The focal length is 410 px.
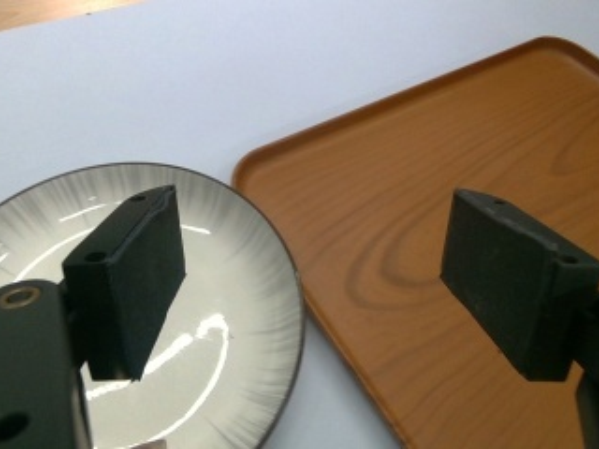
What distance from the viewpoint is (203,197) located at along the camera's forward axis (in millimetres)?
238

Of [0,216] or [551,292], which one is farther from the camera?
[0,216]

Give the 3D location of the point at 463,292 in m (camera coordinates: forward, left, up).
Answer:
(0.102, -0.041, -0.017)

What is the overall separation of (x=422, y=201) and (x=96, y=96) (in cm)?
25.4

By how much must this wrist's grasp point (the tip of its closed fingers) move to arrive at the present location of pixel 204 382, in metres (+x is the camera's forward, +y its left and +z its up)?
(0.091, 0.048, -0.083)

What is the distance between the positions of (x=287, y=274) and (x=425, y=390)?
9.6 centimetres

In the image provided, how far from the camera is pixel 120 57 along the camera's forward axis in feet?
1.090

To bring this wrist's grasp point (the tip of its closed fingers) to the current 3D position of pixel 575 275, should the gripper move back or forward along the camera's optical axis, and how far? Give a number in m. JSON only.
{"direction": "back", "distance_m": 0.033}

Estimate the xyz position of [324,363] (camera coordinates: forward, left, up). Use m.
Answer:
(0.217, -0.013, -0.074)

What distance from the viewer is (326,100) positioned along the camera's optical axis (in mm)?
333

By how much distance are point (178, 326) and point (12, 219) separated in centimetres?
10.7

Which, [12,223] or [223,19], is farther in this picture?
[223,19]

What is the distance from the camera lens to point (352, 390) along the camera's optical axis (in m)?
0.212

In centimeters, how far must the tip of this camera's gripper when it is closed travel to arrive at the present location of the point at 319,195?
16.9

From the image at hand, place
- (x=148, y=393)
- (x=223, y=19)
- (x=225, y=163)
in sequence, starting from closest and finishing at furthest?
(x=148, y=393), (x=225, y=163), (x=223, y=19)

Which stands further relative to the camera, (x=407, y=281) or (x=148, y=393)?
(x=407, y=281)

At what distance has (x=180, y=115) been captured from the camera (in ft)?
0.996

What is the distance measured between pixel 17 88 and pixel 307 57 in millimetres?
234

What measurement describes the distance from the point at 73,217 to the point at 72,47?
186 mm

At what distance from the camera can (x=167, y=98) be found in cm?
31.2

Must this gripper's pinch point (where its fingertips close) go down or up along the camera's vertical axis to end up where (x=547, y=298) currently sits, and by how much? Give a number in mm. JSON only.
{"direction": "down", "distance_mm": 18}

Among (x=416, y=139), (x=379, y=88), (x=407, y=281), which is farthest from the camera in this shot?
(x=379, y=88)

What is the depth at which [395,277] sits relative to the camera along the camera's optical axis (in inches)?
9.83

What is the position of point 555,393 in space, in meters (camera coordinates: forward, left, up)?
(0.224, -0.139, -0.092)

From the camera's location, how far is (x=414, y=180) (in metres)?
0.294

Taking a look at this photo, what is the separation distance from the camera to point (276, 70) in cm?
34.6

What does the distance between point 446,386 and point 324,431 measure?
0.231 ft
